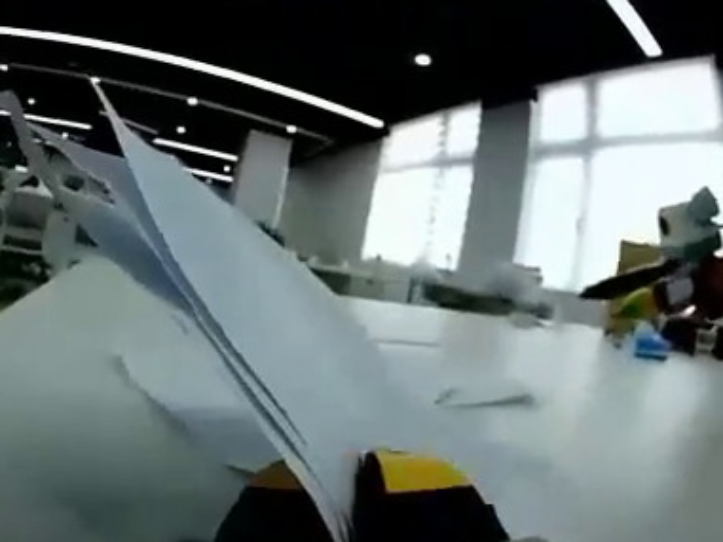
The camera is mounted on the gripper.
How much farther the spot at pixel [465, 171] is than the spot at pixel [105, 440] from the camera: 362.2 centimetres.
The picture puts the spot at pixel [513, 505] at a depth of 18.8 centimetres.
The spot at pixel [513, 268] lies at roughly 269.8 centimetres from the camera.
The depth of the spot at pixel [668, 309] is 31.8 centimetres.
